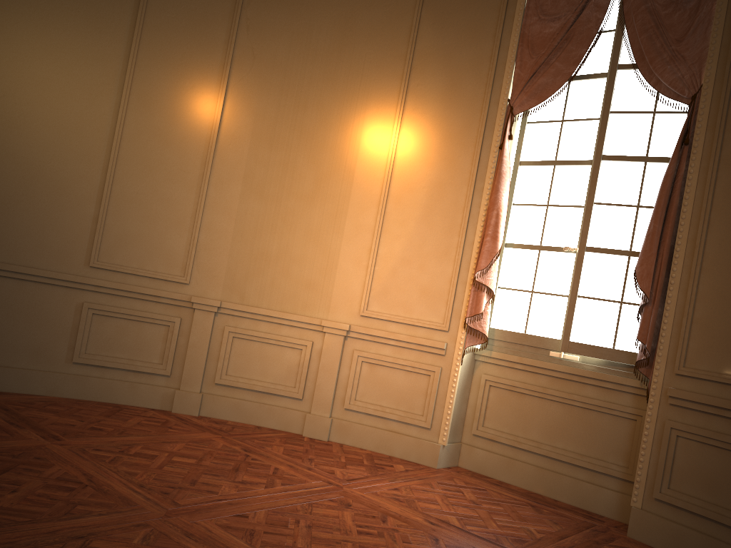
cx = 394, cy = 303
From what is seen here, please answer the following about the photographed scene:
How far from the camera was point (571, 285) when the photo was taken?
14.2 ft

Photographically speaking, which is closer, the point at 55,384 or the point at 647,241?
the point at 647,241

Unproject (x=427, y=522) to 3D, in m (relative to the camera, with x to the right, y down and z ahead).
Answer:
(0.17, 1.12, 3.23)

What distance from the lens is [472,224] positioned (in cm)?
457

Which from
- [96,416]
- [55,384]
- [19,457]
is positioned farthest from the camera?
[55,384]

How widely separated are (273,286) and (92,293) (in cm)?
131

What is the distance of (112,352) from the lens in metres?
4.71

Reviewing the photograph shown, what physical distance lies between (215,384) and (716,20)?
4.15 meters

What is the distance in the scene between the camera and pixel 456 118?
4692mm

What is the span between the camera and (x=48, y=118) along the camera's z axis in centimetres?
447

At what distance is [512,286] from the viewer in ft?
15.2

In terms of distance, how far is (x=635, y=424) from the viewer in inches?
157

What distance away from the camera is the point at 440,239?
466cm

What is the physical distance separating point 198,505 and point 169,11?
372 cm

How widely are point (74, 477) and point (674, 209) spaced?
11.5 feet

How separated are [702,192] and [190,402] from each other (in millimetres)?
3758

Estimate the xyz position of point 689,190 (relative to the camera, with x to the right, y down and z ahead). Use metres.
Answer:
(1.72, -0.66, 3.70)

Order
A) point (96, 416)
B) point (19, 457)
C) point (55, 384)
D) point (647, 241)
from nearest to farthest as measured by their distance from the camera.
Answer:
point (19, 457)
point (647, 241)
point (96, 416)
point (55, 384)

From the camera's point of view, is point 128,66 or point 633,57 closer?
point 633,57

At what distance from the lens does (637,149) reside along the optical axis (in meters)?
4.13

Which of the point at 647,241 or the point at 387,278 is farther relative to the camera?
the point at 387,278

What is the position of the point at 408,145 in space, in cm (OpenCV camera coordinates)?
(11, -120, 479)

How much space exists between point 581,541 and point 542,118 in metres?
2.93
